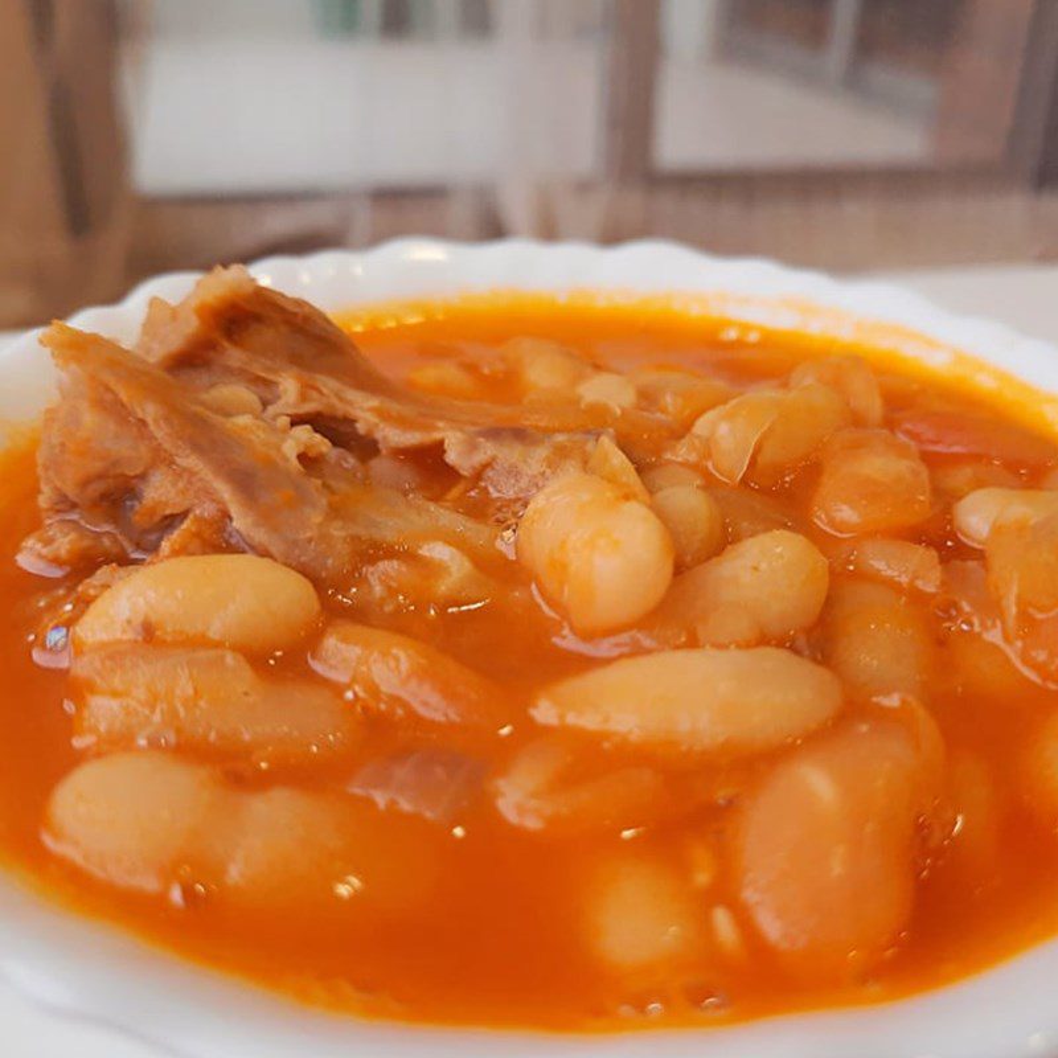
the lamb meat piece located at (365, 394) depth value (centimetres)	25.0
